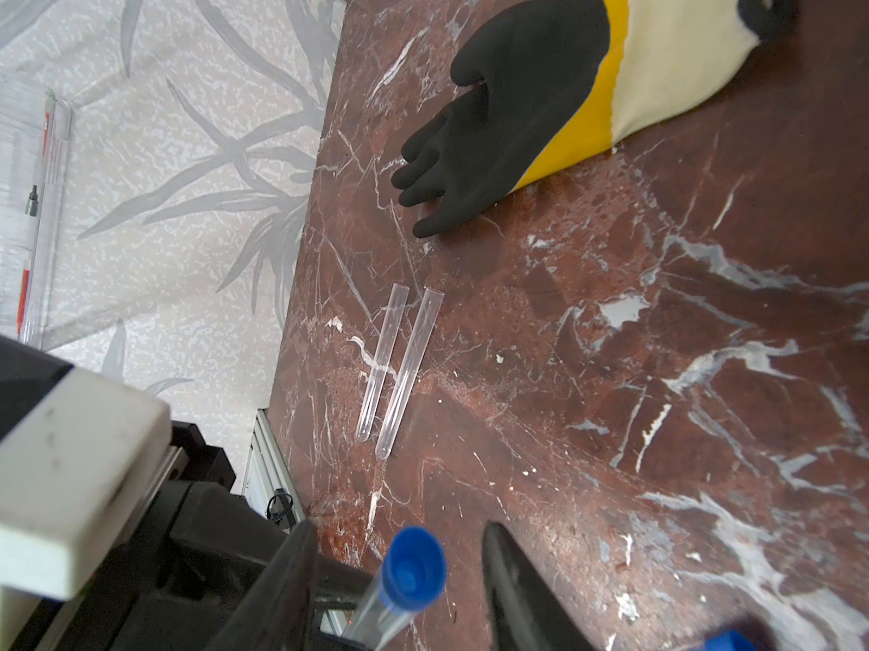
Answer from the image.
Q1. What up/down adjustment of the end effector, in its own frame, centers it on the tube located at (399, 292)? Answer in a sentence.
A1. The gripper's vertical error to the tube located at (399, 292), expressed in its own frame, is 3.7 centimeters down.

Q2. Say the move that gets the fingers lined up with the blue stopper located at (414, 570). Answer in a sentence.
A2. The move is 0.4 centimeters right and 0.3 centimeters down.

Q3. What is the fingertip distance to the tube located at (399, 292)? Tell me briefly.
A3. Something like 25.9 centimeters.

